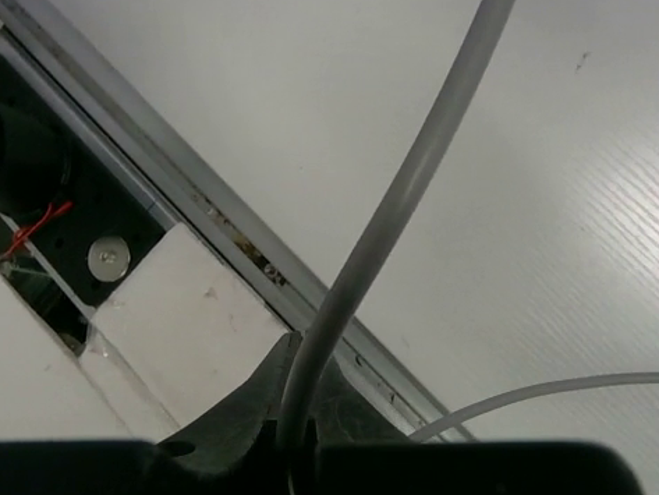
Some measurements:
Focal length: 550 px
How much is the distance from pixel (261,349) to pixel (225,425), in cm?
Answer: 24.1
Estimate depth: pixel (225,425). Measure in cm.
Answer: 8.3
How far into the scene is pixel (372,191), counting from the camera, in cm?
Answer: 31.8
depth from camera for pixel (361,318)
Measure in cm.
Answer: 31.2
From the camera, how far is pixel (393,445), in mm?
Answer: 33
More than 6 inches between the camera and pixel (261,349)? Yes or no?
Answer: Yes.
